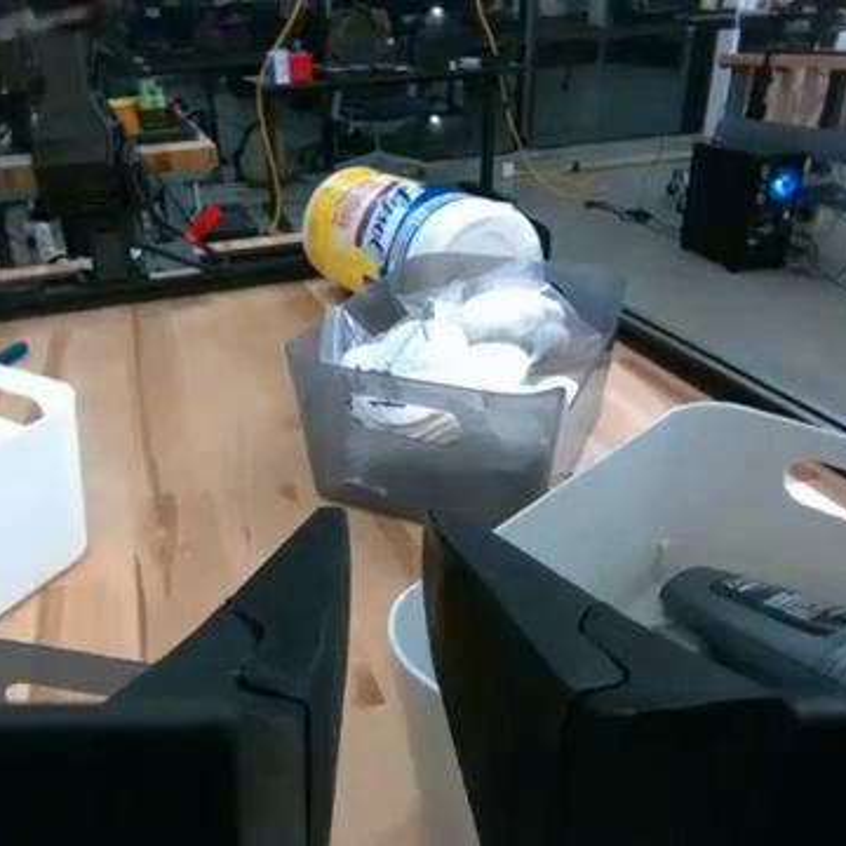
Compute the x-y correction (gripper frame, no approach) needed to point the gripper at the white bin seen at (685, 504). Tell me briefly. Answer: The gripper should go 138 mm right and 89 mm down.
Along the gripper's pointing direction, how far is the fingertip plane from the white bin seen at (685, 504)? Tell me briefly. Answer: 189 mm along the approach axis.
